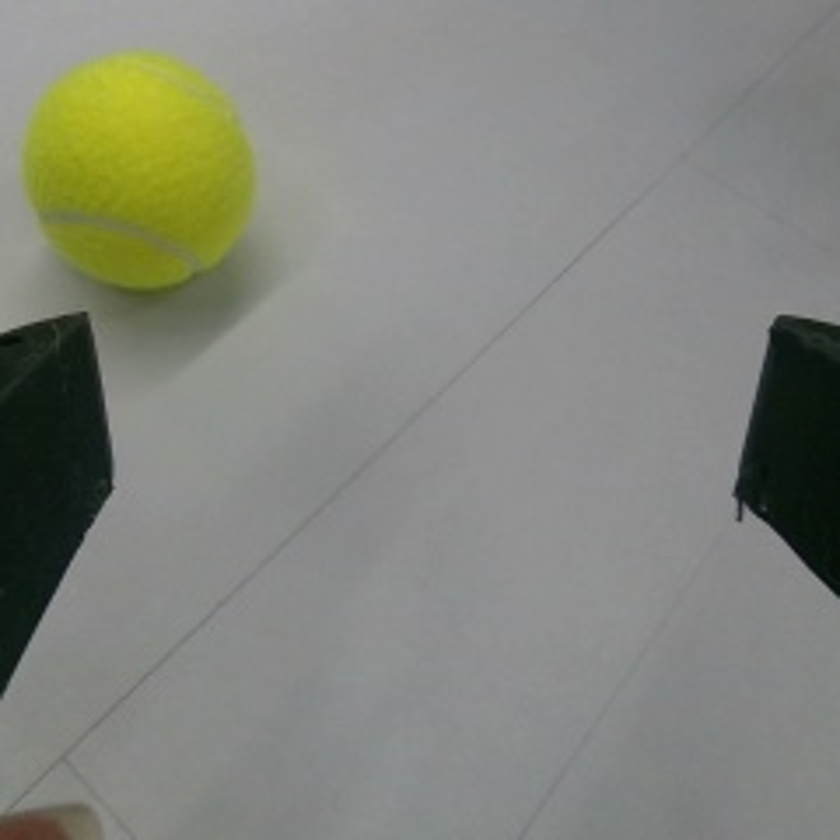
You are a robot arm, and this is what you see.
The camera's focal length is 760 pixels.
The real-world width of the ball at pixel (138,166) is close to 6.3 centimeters.
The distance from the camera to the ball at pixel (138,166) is 19.8 centimeters.
